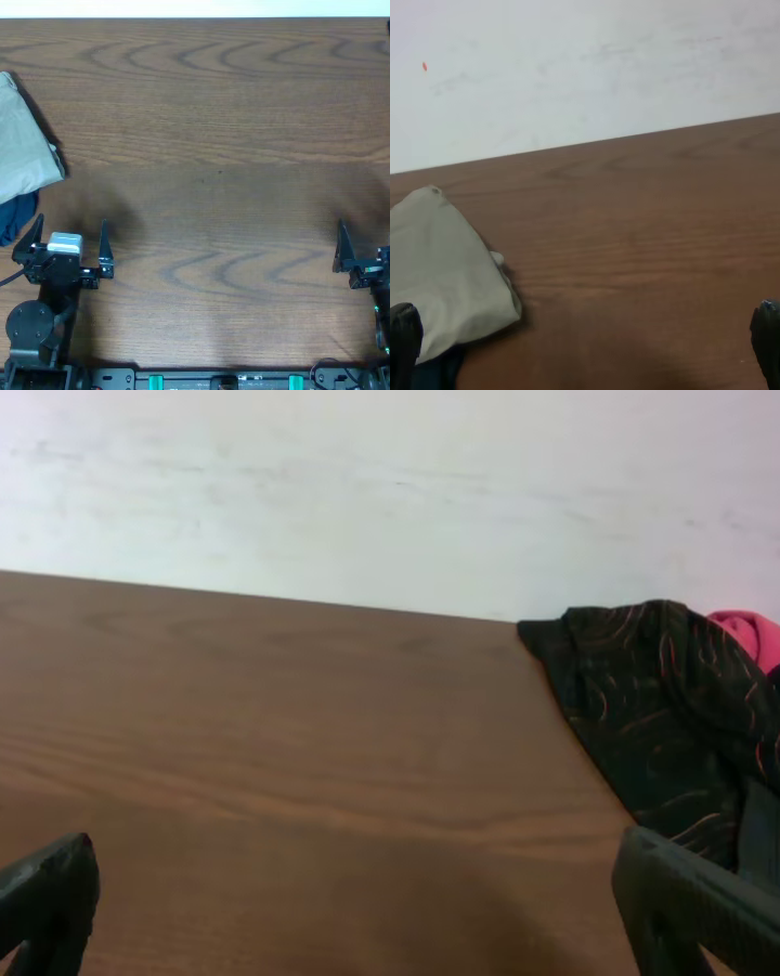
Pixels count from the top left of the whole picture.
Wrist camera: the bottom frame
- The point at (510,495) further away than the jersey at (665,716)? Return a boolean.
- True
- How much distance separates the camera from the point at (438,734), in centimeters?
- 41.6cm.
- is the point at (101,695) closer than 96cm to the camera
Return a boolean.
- True
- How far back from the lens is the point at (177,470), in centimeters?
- 54.4cm.
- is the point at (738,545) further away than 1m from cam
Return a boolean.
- False
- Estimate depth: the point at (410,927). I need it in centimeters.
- 27.1cm.
